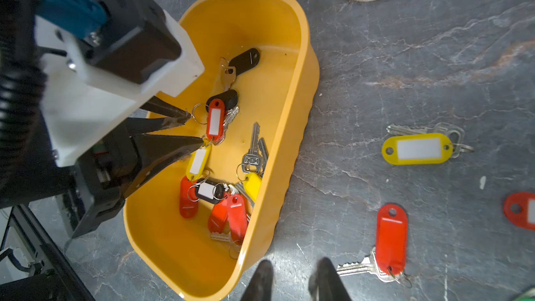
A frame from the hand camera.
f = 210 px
**I'm teleoperating. How do I nudge the gripper in its own frame to get to the yellow storage box at column 238, row 21?
a. left by 6.1 centimeters, then down by 9.3 centimeters, then forward by 18.7 centimeters b. left by 6.1 centimeters, then up by 9.3 centimeters, then forward by 18.7 centimeters c. right by 6.1 centimeters, then up by 9.3 centimeters, then forward by 18.7 centimeters d. right by 6.1 centimeters, then down by 9.3 centimeters, then forward by 18.7 centimeters**
b.

**fingertips to the yellow tag at column 423, row 148 under 7 centimeters?
a. Yes b. No**
b.

**Give the lateral move that would center the gripper on the red-tagged key at column 391, row 235.
a. right by 7.4 centimeters b. left by 7.4 centimeters**
a.

